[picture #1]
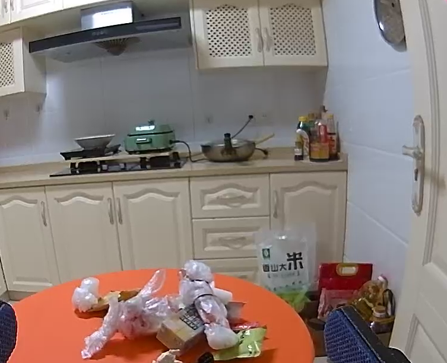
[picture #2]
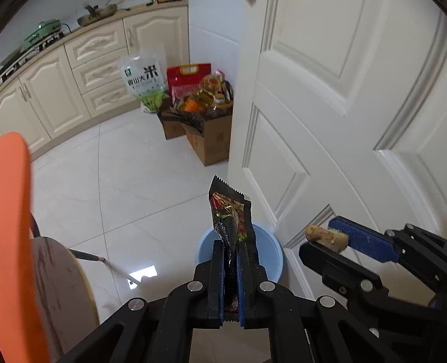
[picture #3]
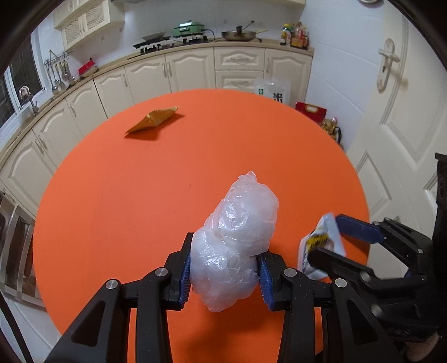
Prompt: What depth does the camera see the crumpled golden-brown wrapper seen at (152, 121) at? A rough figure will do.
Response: ~0.3 m

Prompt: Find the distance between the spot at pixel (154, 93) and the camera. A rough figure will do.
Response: ~1.5 m

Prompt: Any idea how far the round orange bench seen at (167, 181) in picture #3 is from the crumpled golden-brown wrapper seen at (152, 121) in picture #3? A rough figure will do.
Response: ~0.2 m

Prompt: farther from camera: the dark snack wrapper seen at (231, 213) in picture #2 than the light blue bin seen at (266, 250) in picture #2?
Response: no

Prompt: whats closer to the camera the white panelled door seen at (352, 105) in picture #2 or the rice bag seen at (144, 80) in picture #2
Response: the white panelled door

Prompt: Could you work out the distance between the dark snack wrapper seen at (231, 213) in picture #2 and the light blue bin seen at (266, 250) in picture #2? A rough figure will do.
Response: ~0.5 m

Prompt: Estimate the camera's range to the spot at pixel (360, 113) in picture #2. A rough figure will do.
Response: ~0.2 m

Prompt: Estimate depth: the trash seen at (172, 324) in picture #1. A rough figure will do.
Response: ~0.6 m

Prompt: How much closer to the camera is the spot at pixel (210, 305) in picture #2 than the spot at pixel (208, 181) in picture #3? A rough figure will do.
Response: 0.2 m

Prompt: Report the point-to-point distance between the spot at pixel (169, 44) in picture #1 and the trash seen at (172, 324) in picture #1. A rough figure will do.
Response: ~2.1 m

